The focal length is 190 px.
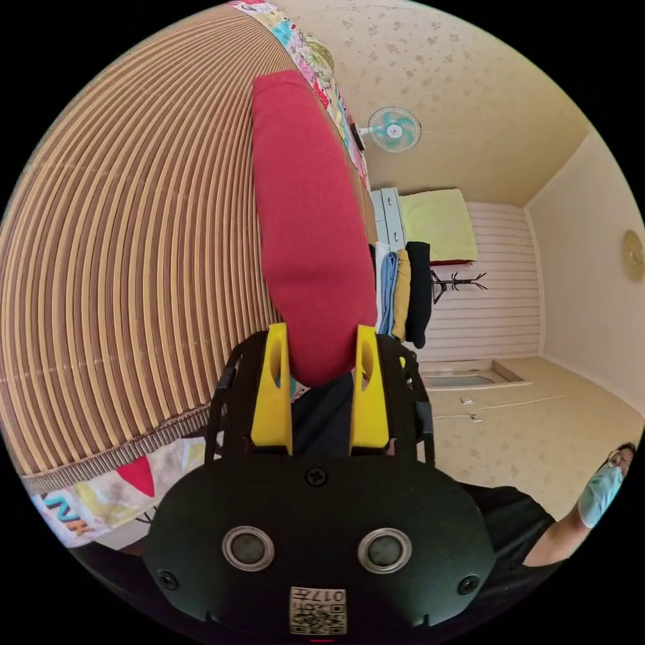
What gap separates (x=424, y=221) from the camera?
220.8cm

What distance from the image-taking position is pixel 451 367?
258.8 cm

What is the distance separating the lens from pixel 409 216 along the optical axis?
2.256 meters

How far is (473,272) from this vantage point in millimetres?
2279

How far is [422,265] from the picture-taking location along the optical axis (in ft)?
1.885

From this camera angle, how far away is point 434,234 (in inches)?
86.58

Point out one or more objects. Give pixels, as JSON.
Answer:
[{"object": "bamboo mat", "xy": [134, 235]}]

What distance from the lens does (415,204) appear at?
2.197 m
